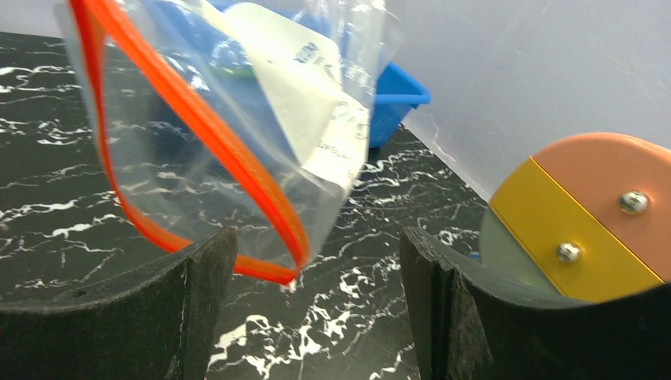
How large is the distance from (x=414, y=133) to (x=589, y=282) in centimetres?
48.1

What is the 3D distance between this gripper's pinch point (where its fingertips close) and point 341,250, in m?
0.282

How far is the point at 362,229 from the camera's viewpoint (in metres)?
0.466

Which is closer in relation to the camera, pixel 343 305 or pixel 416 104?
pixel 343 305

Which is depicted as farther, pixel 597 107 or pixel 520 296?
pixel 597 107

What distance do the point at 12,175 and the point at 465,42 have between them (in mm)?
717

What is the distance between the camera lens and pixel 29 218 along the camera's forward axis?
31.7 centimetres

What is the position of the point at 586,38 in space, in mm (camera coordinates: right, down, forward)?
(379, -234, 512)

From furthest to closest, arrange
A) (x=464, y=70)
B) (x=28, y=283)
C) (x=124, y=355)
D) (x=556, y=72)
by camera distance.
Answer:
(x=464, y=70) > (x=556, y=72) > (x=28, y=283) > (x=124, y=355)

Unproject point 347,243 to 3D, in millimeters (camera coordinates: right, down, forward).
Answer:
(15, 63, 437)

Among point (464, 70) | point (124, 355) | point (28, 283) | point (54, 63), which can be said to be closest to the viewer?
point (124, 355)

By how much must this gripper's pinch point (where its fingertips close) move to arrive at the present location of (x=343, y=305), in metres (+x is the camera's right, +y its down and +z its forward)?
(0.016, 0.103, 0.218)

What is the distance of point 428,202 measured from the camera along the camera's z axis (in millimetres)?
573

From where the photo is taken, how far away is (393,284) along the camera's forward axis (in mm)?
413

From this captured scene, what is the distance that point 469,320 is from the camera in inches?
2.60

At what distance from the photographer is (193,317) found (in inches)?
3.45

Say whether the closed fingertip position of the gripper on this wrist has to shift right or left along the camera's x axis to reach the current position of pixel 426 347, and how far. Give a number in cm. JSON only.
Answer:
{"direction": "right", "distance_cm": 3.4}

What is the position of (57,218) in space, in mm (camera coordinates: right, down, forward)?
(-268, 24, 326)

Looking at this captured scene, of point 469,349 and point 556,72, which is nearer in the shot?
point 469,349

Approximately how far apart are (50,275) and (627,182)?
0.517 m

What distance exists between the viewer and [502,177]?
0.642m

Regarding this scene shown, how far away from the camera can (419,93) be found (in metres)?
0.593

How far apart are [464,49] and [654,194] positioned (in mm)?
466

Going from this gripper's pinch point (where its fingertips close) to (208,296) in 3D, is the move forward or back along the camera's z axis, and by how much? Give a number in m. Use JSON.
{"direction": "back", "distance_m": 0.051}

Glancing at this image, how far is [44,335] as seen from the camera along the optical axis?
0.154 ft

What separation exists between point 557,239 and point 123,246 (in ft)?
1.447

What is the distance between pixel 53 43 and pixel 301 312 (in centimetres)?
57.2
